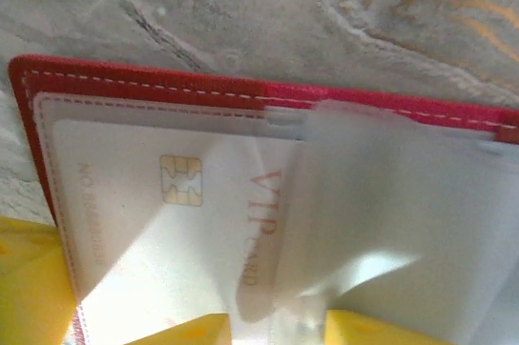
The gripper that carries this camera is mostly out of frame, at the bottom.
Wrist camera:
To reach the whitish chipped credit card @ (179, 207), the hand has to go left.
The card holder @ (140, 82) is located 0.07 m from the end effector's fingertips.
